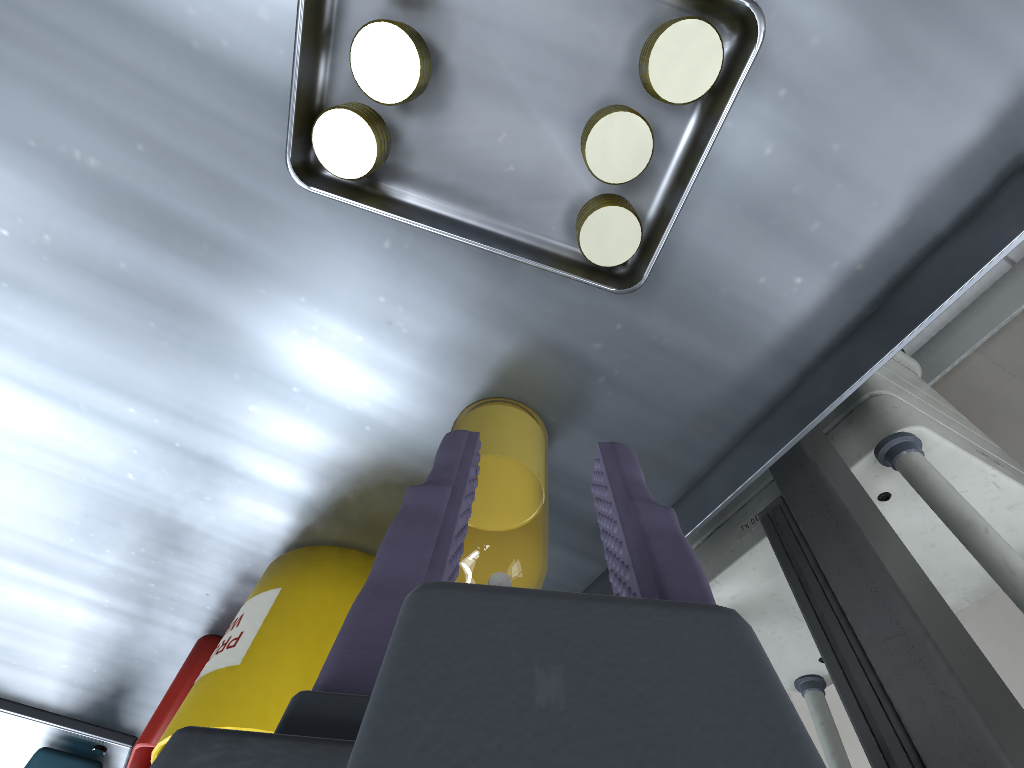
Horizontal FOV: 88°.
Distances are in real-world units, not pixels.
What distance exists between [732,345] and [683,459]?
82mm

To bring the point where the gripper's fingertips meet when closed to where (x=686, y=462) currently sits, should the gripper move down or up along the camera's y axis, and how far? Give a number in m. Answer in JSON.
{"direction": "down", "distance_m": 0.025}

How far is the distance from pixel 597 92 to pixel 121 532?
44.3 cm

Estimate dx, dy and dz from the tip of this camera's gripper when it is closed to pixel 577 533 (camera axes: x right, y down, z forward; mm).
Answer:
(38, 81, 204)

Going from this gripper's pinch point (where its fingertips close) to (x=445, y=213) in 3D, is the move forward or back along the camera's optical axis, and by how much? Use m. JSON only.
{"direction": "forward", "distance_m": 0.087}

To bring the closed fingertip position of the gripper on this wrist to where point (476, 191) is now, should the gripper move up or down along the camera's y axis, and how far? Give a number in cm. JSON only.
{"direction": "up", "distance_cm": 11.5}

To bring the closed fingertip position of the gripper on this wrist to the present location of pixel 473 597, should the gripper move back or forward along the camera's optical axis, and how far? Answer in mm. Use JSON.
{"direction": "back", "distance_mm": 121}

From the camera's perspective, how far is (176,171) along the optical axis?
0.255m

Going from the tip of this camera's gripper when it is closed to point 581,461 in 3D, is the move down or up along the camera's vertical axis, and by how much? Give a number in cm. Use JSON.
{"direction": "down", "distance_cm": 2.5}

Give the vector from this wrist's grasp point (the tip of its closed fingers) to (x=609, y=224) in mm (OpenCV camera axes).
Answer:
(35, -94, 66)

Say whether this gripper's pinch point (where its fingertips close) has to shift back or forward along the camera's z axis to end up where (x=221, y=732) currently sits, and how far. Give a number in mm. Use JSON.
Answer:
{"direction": "back", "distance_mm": 111}

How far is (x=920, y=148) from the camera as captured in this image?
0.758 feet

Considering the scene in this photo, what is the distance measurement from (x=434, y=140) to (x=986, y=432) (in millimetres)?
1280

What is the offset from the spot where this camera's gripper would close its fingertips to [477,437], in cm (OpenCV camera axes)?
(-1.8, -0.8, -0.7)

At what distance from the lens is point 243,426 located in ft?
1.105

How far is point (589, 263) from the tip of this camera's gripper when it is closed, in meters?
0.131

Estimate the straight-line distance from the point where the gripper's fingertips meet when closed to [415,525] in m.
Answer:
0.062

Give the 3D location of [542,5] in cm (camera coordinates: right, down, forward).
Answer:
(1.2, -15.0, 20.9)

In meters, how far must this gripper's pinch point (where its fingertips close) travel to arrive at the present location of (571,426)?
0.158

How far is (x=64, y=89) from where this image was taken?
23.8cm
